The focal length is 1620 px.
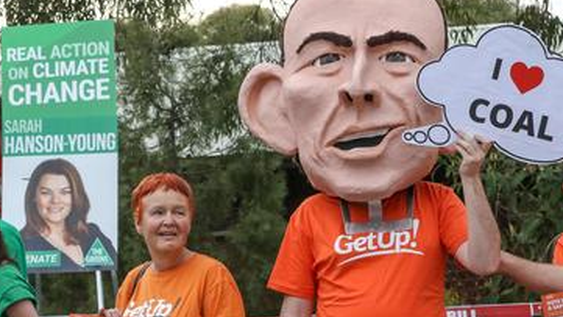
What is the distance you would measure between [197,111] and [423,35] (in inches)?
292

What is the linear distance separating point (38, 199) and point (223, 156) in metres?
3.94

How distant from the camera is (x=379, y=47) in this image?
20.1ft

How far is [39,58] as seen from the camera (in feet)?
33.9

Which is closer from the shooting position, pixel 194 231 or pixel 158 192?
pixel 158 192

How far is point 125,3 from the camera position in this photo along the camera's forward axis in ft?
44.1

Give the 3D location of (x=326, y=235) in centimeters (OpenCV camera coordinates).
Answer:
(16, 28, 581)

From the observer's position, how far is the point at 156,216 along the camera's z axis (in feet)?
20.0

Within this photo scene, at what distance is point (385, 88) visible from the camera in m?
6.05

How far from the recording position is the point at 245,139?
1356 centimetres

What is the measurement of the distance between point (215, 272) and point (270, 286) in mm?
317

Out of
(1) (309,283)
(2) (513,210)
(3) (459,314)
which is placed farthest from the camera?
(2) (513,210)

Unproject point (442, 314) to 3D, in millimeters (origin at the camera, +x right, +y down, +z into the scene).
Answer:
(568, 552, 5711)

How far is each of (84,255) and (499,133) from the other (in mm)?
5001

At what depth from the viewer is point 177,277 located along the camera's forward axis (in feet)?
19.9

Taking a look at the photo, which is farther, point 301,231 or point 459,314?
point 459,314

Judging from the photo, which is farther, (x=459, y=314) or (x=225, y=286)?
(x=459, y=314)

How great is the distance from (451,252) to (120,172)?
8.68 metres

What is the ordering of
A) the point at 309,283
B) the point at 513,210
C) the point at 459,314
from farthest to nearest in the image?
the point at 513,210, the point at 459,314, the point at 309,283

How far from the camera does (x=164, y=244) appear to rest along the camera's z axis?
19.9 feet

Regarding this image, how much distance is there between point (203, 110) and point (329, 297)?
7.64 meters

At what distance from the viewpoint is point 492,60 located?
18.2 feet

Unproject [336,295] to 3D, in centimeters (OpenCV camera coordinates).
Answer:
(19, 49, 572)
